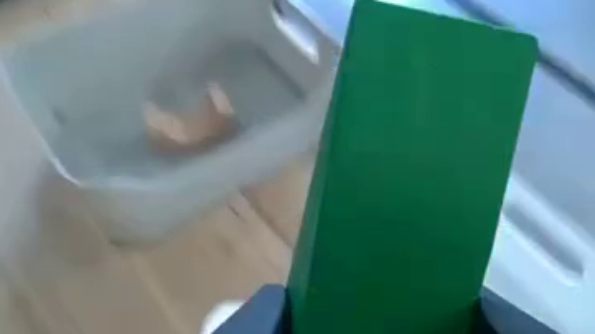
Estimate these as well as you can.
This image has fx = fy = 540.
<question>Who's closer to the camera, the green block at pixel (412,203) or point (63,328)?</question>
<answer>The green block at pixel (412,203), I think.</answer>
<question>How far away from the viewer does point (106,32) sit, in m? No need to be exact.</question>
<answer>Roughly 0.38 m from the viewpoint.</answer>
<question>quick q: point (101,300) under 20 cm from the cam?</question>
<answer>No</answer>
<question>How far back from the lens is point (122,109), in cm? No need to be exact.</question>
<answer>Looks like 42 cm.</answer>
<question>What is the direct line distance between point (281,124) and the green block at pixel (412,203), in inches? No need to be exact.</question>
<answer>Estimated: 11 in.</answer>
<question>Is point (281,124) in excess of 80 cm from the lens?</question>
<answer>No</answer>
